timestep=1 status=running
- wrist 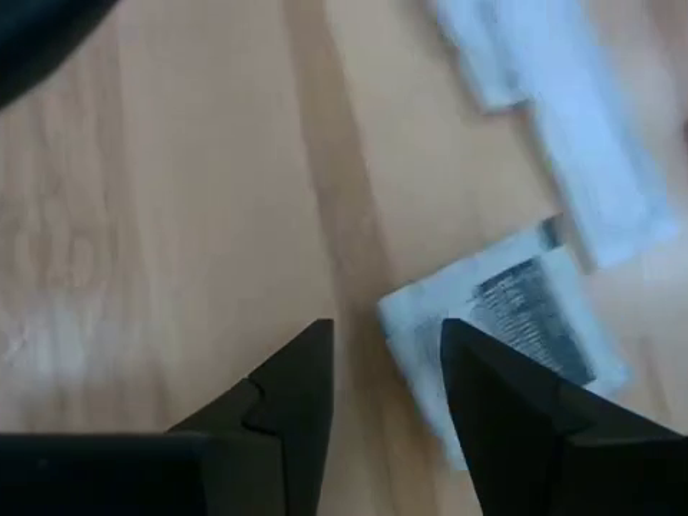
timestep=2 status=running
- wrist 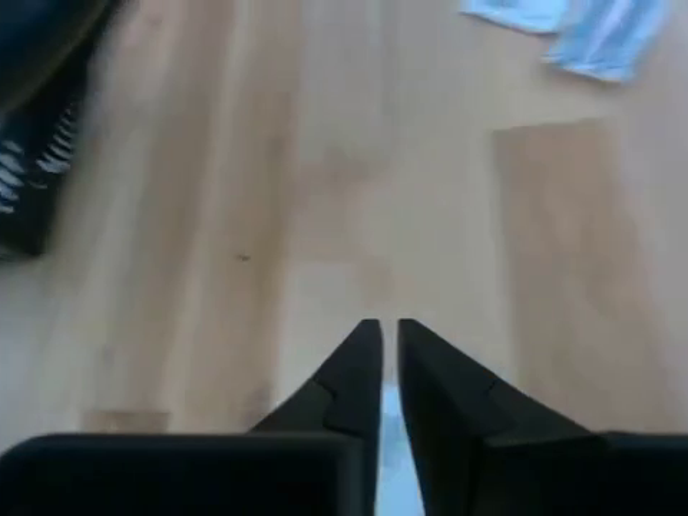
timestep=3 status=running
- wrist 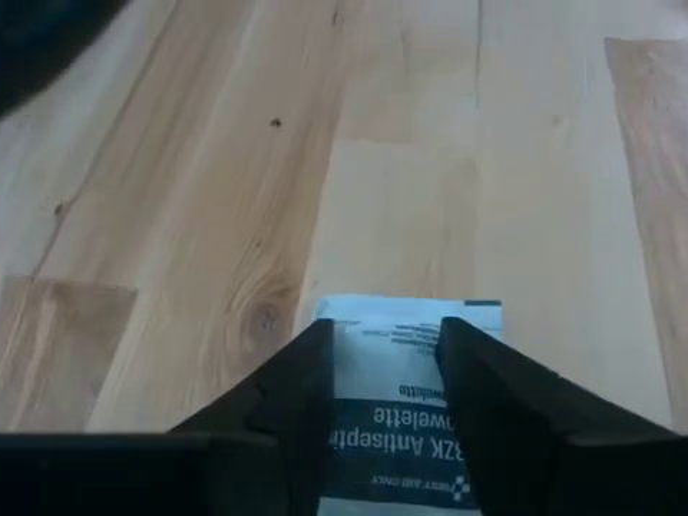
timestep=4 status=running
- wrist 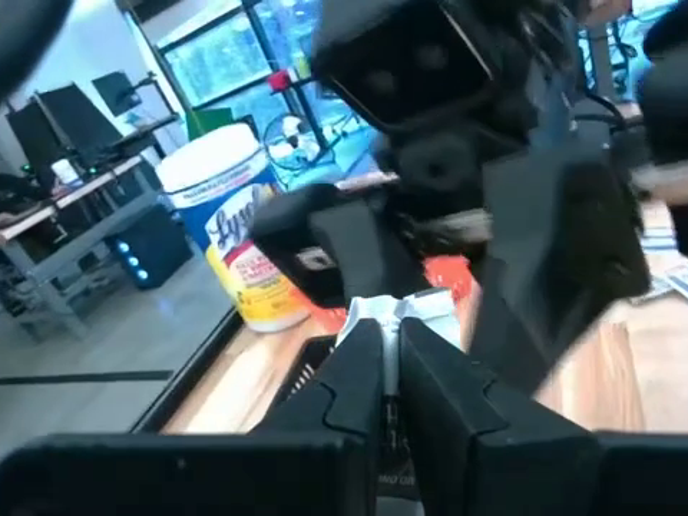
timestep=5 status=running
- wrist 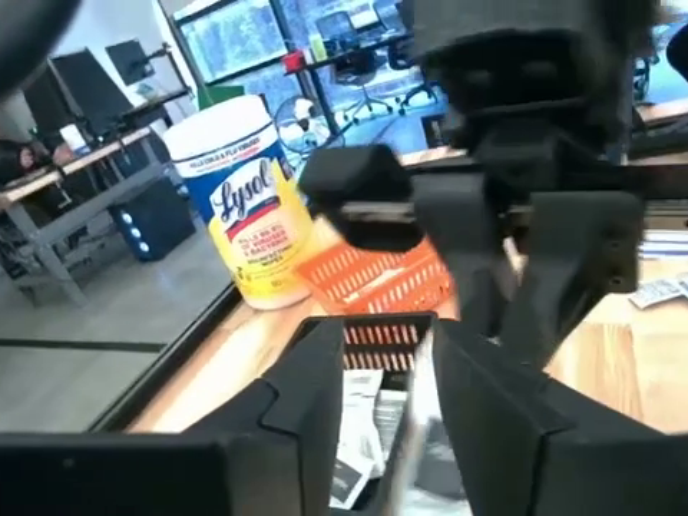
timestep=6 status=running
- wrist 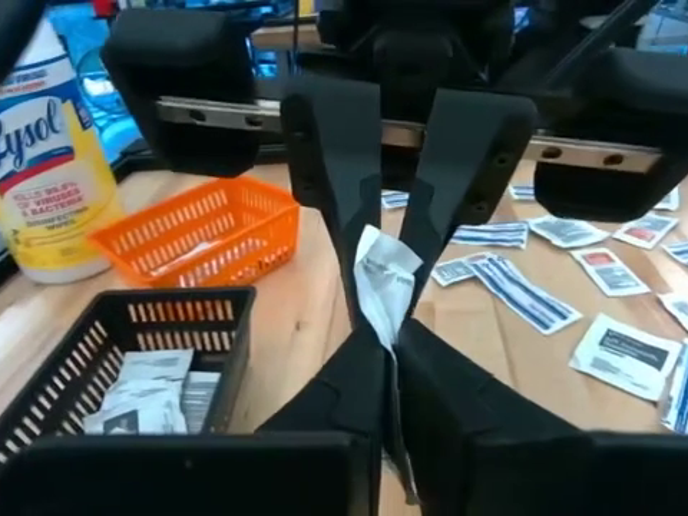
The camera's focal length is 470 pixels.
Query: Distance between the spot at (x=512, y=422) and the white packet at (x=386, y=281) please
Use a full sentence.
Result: Measured in 3D, the distance from the spot at (x=512, y=422) to the white packet at (x=386, y=281) is 5.6 cm.
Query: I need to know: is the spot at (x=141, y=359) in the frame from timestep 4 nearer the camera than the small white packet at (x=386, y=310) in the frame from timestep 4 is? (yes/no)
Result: No.
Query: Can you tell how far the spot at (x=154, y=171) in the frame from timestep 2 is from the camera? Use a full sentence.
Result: Along the camera's viewing axis, the spot at (x=154, y=171) in the frame from timestep 2 is 23.8 cm out.
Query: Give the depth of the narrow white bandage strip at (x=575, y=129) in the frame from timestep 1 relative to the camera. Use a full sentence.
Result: The estimated depth of the narrow white bandage strip at (x=575, y=129) in the frame from timestep 1 from the camera is 14.1 cm.
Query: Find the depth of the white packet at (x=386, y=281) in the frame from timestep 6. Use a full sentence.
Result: The camera sees the white packet at (x=386, y=281) in the frame from timestep 6 at a depth of 11.2 cm.
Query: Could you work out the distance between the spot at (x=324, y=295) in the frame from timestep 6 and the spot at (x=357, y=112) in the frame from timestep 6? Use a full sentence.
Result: As the crow flies, the spot at (x=324, y=295) in the frame from timestep 6 to the spot at (x=357, y=112) in the frame from timestep 6 is 25.8 cm.
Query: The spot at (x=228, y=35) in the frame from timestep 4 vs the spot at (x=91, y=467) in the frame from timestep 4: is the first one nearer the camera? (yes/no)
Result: No.
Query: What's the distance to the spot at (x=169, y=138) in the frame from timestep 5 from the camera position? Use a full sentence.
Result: From the lens, the spot at (x=169, y=138) in the frame from timestep 5 is about 45.5 cm away.
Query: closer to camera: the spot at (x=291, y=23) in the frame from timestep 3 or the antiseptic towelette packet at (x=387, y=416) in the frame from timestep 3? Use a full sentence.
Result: In the depth comparison of the spot at (x=291, y=23) in the frame from timestep 3 and the antiseptic towelette packet at (x=387, y=416) in the frame from timestep 3, the closer one is the antiseptic towelette packet at (x=387, y=416) in the frame from timestep 3.
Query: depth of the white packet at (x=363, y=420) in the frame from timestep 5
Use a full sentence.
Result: From the lens, the white packet at (x=363, y=420) in the frame from timestep 5 is about 31.5 cm away.
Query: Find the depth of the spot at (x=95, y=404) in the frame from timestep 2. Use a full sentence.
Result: The z-distance from the camera to the spot at (x=95, y=404) in the frame from timestep 2 is 19.1 cm.
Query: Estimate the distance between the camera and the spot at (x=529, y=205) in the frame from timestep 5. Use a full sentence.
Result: From where the picture was taken, the spot at (x=529, y=205) in the frame from timestep 5 is about 16.3 cm away.
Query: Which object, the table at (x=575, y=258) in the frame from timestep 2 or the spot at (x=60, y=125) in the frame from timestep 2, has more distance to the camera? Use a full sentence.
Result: When the table at (x=575, y=258) in the frame from timestep 2 and the spot at (x=60, y=125) in the frame from timestep 2 are compared by camera distance, the farther is the spot at (x=60, y=125) in the frame from timestep 2.
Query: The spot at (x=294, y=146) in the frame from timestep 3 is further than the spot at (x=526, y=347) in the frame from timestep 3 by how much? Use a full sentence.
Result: With the spot at (x=526, y=347) in the frame from timestep 3 set to zero depth, the spot at (x=294, y=146) in the frame from timestep 3 sits at 2.9 cm.
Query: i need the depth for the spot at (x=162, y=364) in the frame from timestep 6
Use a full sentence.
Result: The spot at (x=162, y=364) in the frame from timestep 6 appears at a camera distance of 31.4 cm.
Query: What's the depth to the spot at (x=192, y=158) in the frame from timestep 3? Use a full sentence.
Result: The camera is separated from the spot at (x=192, y=158) in the frame from timestep 3 by 12.5 cm.
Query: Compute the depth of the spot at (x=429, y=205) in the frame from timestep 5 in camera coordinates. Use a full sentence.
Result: Relative to the camera, the spot at (x=429, y=205) in the frame from timestep 5 sits at a depth of 16.4 cm.
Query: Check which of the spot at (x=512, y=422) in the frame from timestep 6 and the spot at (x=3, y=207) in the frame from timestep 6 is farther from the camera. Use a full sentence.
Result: Of the spot at (x=512, y=422) in the frame from timestep 6 and the spot at (x=3, y=207) in the frame from timestep 6, the more distant from the viewpoint is the spot at (x=3, y=207) in the frame from timestep 6.
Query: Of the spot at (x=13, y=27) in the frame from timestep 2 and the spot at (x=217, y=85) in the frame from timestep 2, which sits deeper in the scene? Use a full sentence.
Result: Seen from the camera, of the spot at (x=13, y=27) in the frame from timestep 2 and the spot at (x=217, y=85) in the frame from timestep 2 the further one is the spot at (x=217, y=85) in the frame from timestep 2.
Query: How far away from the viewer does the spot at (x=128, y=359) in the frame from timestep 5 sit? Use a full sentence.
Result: Along the camera's viewing axis, the spot at (x=128, y=359) in the frame from timestep 5 is 235.9 cm out.
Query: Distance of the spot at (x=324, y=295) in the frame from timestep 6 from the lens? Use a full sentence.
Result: Along the camera's viewing axis, the spot at (x=324, y=295) in the frame from timestep 6 is 38.1 cm out.
